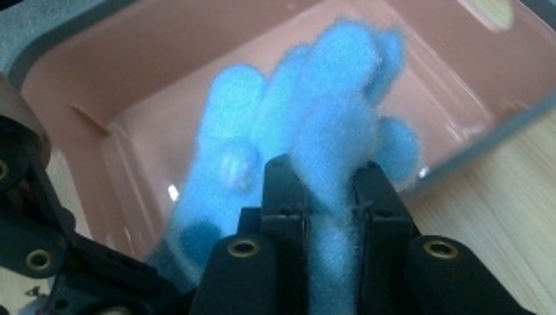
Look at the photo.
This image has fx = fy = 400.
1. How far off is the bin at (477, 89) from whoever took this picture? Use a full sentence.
The bin at (477, 89) appears at a camera distance of 263 millimeters.
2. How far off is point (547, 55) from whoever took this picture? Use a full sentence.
Point (547, 55) appears at a camera distance of 198 millimeters.
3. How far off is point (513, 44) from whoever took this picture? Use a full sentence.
Point (513, 44) appears at a camera distance of 216 millimeters.
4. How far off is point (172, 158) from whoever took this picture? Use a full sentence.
Point (172, 158) appears at a camera distance of 283 millimeters.
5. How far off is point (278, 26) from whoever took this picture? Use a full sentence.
Point (278, 26) appears at a camera distance of 316 millimeters.
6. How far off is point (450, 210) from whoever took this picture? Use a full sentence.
Point (450, 210) appears at a camera distance of 241 millimeters.
